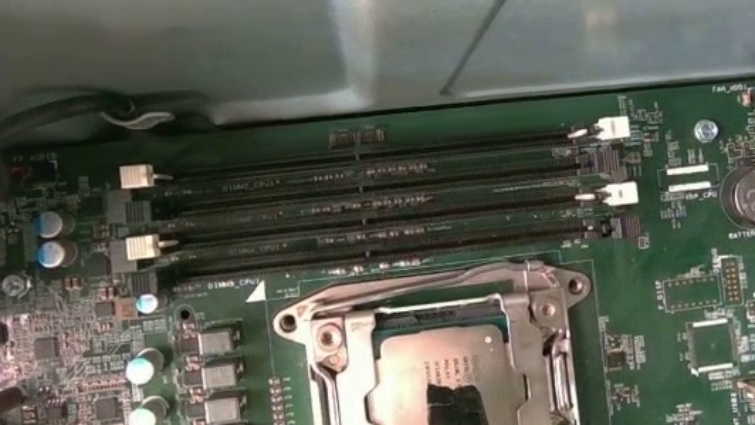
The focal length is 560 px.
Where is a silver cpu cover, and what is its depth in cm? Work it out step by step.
Pixel: (372, 367)
Opposite edges: (312, 385), (572, 362)
Size in pixels = sqrt((572 - 312)^2 + (385 - 362)^2) = 261 px
Physical size ≈ 8.2 cm
Depth = focal length * physical size / size in pixels = 560 * 8.2 / 261 = 17.6 cm
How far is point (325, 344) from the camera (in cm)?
17.3
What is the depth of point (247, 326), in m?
0.177
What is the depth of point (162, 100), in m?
0.155
